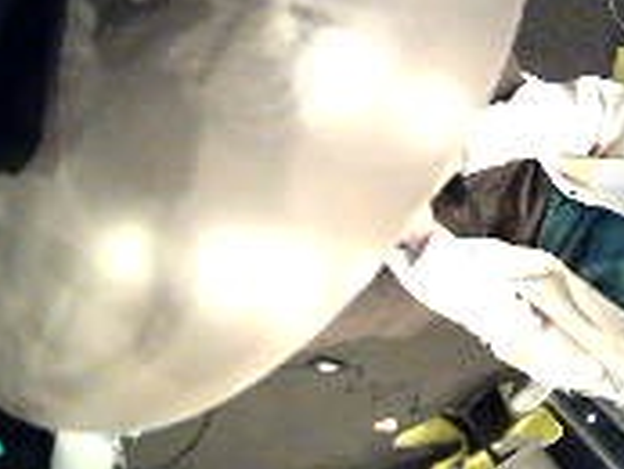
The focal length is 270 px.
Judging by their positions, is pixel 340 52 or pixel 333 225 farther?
pixel 333 225

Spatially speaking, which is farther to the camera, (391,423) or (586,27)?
(391,423)

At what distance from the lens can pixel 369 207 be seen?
14.9 cm

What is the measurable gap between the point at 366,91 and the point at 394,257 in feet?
1.10

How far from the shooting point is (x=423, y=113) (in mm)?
131

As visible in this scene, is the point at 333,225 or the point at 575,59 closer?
the point at 333,225

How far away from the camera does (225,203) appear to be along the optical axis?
5.29 inches

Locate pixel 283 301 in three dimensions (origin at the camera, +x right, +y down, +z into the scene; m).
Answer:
(-0.018, 0.040, 0.165)

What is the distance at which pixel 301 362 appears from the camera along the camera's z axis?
127.9cm

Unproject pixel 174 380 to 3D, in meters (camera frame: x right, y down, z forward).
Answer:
(-0.104, 0.105, 0.178)

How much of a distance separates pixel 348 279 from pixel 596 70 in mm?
1895

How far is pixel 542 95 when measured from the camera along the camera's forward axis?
272 mm

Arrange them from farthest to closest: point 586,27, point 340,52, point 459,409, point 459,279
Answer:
point 459,409 > point 586,27 > point 459,279 > point 340,52

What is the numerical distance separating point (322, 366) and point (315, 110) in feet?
4.43

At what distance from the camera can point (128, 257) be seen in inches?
5.35

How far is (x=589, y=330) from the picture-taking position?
26.3 centimetres

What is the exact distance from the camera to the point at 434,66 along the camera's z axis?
0.392 ft

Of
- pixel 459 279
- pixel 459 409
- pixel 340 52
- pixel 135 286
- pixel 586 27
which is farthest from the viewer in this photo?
pixel 459 409

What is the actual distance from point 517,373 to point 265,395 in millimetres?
2418

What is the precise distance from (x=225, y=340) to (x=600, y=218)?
51.1 cm

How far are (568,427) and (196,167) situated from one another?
4169 millimetres

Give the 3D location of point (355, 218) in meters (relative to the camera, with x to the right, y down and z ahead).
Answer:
(0.024, -0.009, 0.150)

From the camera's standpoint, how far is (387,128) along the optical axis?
5.16 inches
